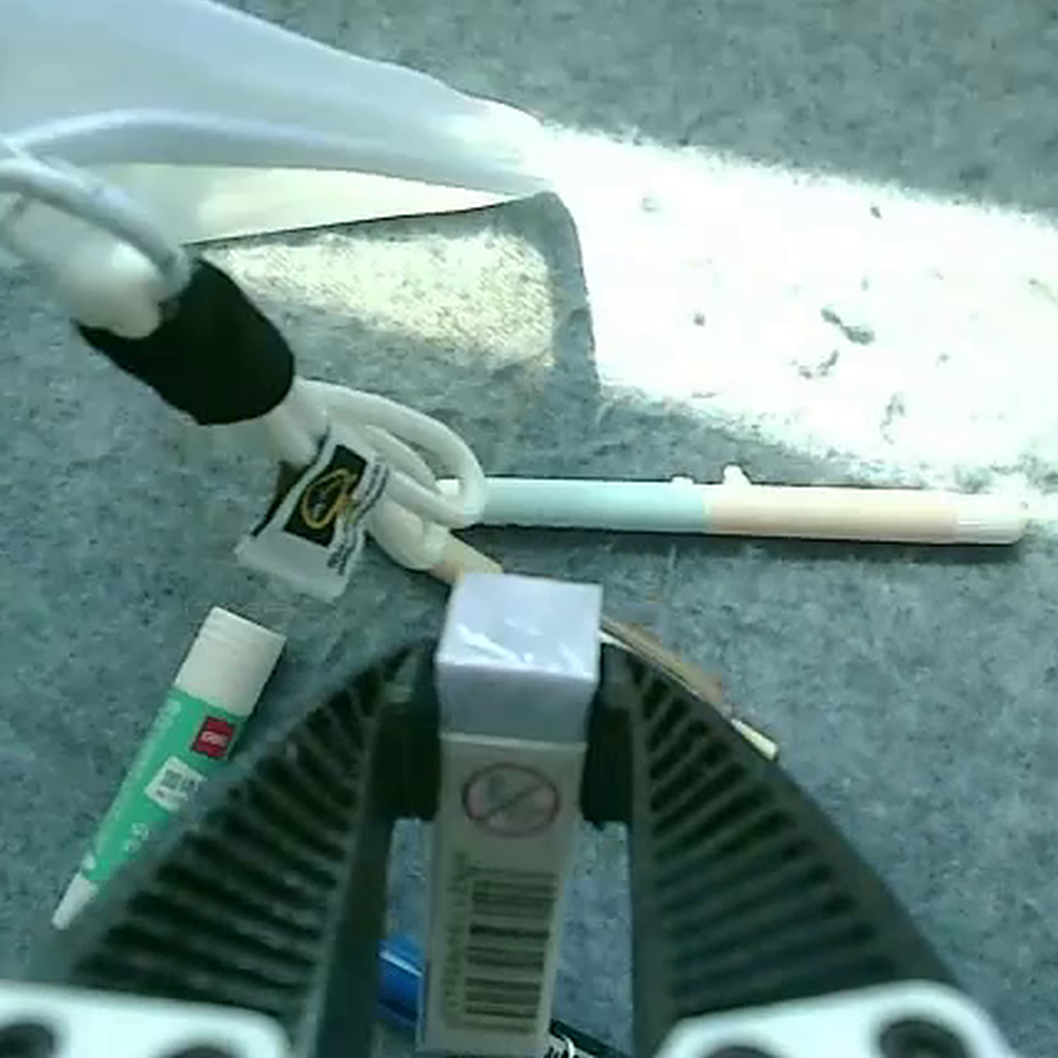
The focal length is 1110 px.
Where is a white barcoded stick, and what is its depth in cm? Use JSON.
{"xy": [498, 849], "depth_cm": 12.4}
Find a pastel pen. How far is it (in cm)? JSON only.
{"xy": [742, 510], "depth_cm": 26.2}
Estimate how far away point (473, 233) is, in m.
0.315
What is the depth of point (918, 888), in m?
0.236
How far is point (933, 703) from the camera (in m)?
0.247
